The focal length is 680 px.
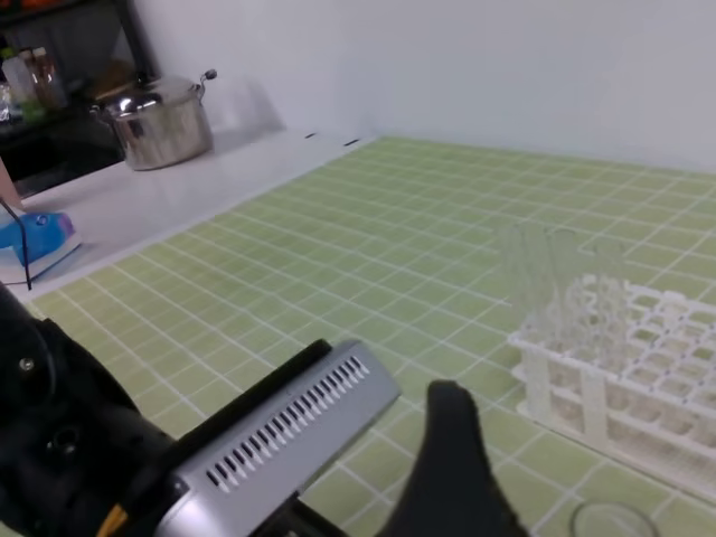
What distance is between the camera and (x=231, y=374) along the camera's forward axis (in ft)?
2.05

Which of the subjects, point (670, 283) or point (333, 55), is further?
point (333, 55)

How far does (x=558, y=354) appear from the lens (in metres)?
0.43

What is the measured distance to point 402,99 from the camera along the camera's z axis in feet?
3.71

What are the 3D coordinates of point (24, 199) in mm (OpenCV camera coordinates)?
(-640, -175, 1362)

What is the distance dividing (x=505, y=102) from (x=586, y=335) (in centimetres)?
61.4

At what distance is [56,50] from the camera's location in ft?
6.31

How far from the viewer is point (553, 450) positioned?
1.504 feet

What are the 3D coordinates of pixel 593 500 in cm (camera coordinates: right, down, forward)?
(15.0, 12.9, 41.6)

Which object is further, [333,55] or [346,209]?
[333,55]

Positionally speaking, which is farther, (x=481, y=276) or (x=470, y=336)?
(x=481, y=276)

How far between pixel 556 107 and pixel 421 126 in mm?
269

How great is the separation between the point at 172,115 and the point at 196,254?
1.766 feet

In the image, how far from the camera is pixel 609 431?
1.425 ft

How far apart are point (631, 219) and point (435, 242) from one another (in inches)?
8.17

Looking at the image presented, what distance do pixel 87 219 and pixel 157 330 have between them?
0.50 m

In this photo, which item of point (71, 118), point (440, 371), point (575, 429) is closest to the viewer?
point (575, 429)

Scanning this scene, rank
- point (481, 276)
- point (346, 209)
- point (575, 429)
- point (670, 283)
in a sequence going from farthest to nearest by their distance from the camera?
point (346, 209) > point (481, 276) > point (670, 283) > point (575, 429)

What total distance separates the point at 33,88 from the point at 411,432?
5.865 ft

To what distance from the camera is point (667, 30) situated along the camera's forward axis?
0.75m

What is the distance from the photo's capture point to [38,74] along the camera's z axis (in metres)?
1.89

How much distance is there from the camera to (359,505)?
1.485 feet

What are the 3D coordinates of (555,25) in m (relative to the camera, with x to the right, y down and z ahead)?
(0.259, -0.326, 0.850)
